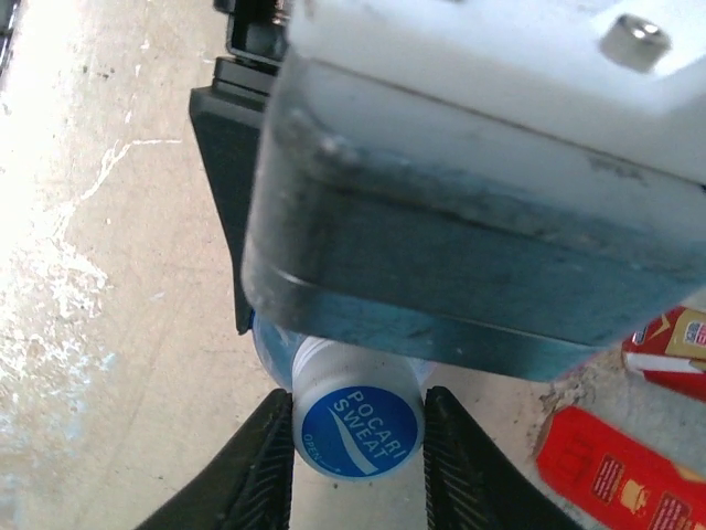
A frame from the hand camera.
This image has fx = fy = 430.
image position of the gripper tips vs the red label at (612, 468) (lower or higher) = higher
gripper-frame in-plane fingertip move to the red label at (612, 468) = right by 16.4 centimetres, down by 17.2 centimetres
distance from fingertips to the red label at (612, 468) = 26.4 centimetres
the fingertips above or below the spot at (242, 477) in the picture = above
